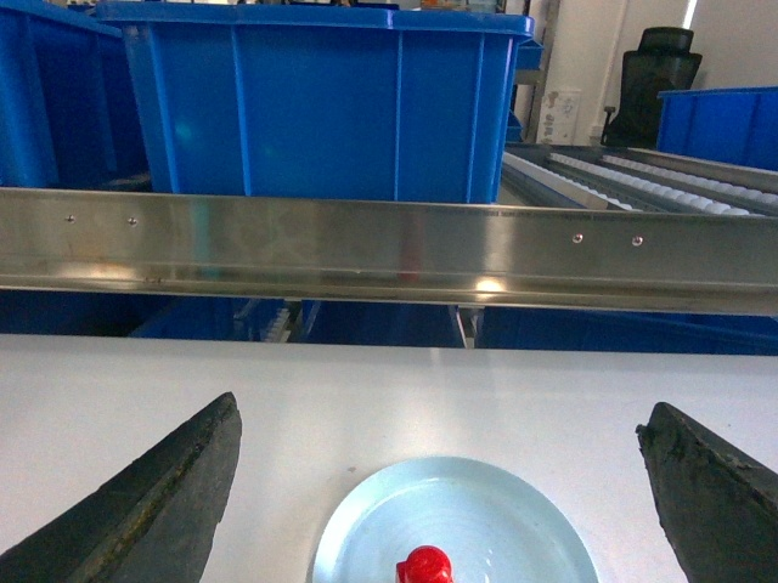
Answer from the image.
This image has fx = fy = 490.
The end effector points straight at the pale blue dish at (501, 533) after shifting 6.4 cm right and 25.5 cm down.
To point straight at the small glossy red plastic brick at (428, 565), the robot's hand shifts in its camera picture down.
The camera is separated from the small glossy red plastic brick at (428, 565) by 28.7 cm.
